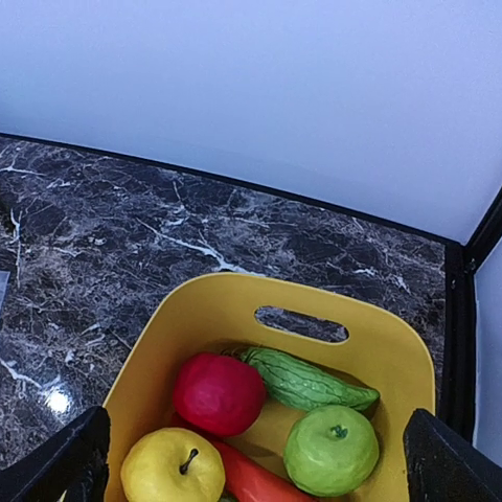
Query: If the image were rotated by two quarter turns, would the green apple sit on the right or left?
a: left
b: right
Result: a
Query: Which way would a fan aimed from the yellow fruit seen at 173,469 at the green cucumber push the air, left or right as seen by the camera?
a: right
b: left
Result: a
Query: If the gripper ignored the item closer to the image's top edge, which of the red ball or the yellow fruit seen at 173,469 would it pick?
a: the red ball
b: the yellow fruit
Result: b
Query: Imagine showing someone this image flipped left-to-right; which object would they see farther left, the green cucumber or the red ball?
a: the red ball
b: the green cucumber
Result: b
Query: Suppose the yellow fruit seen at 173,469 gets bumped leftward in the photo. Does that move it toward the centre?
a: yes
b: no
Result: b
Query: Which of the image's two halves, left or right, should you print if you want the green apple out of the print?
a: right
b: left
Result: b
